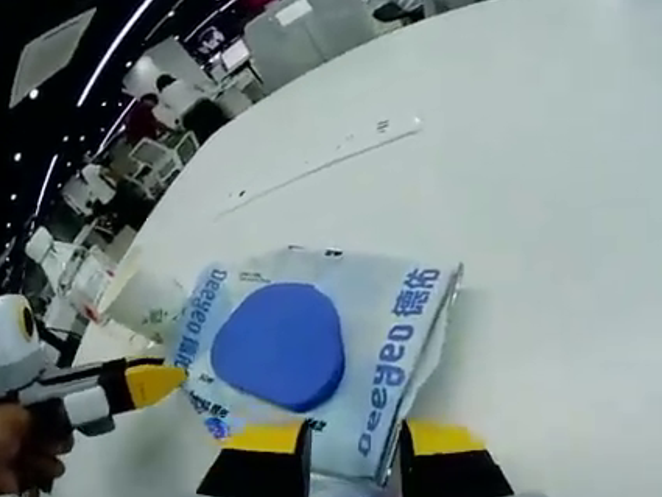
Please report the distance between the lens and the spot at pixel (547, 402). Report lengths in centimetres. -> Approximately 10 centimetres.
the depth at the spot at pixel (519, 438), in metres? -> 0.10 metres from the camera.
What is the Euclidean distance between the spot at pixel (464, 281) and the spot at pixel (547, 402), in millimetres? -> It comes to 79 millimetres.
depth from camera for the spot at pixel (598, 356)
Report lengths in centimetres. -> Looks like 10 centimetres.
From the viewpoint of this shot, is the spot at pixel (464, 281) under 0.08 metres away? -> no
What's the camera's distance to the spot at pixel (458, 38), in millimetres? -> Estimated at 440 millimetres.
